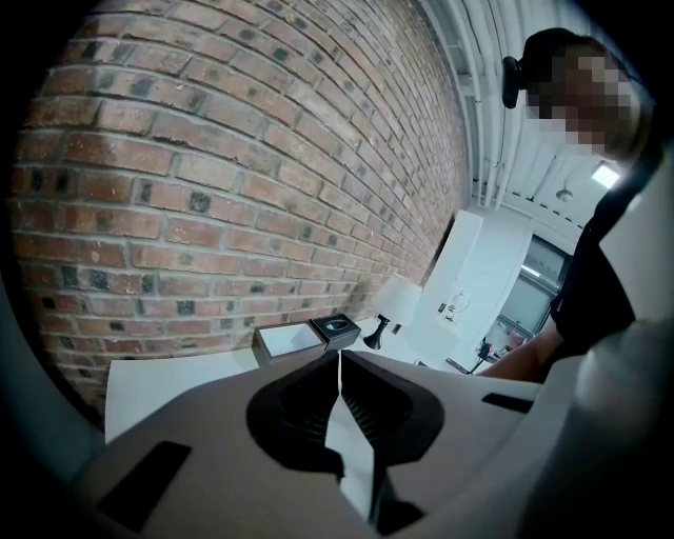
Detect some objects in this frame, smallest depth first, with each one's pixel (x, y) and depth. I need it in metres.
open box: [273, 343]; 0.411 m
black box: [338, 331]; 0.593 m
white table lamp: [396, 301]; 0.631 m

